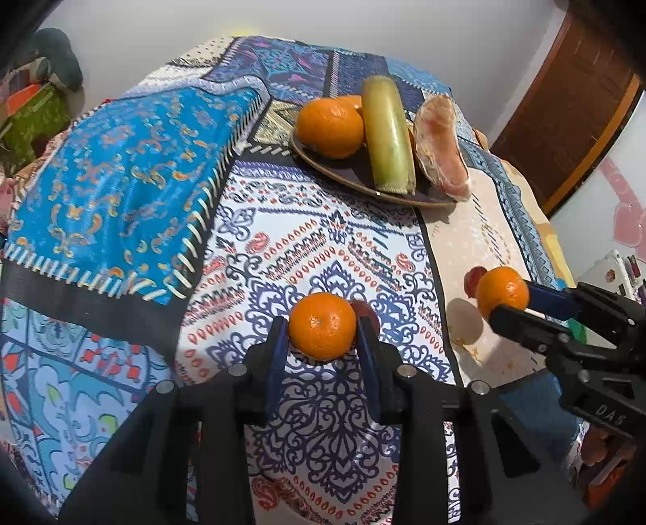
- the spot at pixel <376, 171> depth from viewpoint: 182 mm
- depth separation the spot at pixel <332, 149> to the spot at pixel <517, 139>: 1234 mm
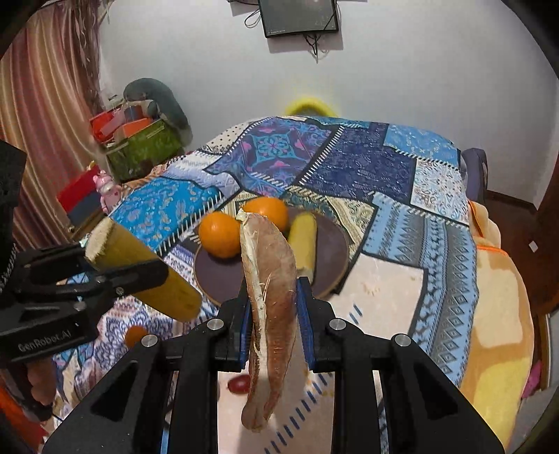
- the spot at pixel <158, 299> depth from viewpoint: 140 mm
- depth separation the spot at pixel <399, 280> to the spot at pixel <365, 63>: 597 mm
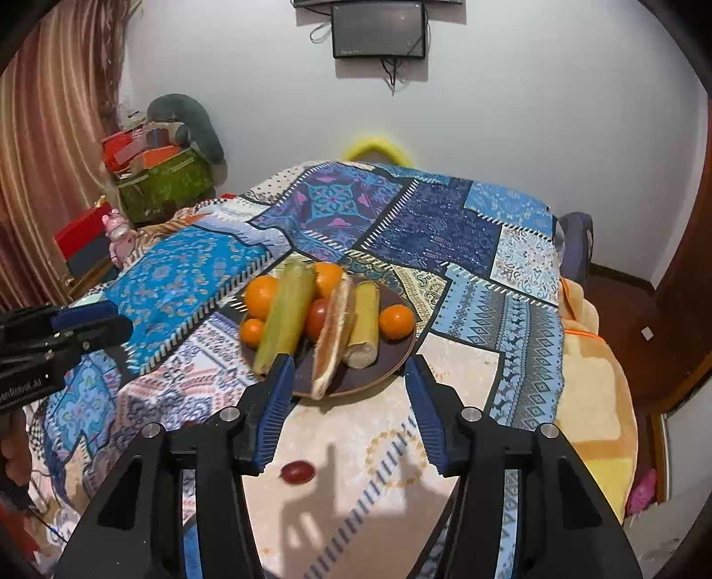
- the spot at pixel <140, 271> depth from viewpoint: 343 mm
- depth separation the spot at pixel <554, 342> to the spot at pixel <208, 225>: 197 mm
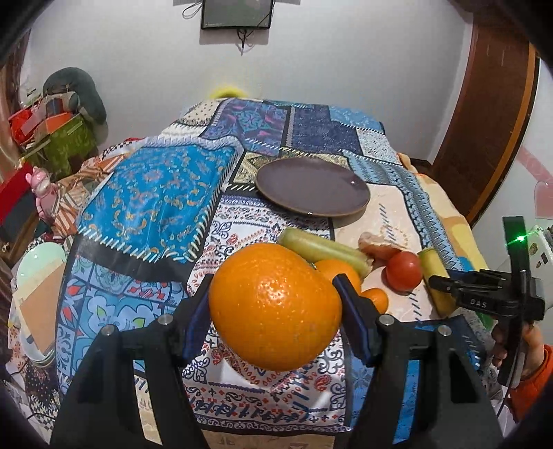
- the spot at pixel <410, 331> depth from viewpoint: 64 mm
- depth separation the spot at pixel <199, 299> to the spot at pixel <275, 189>: 247 mm
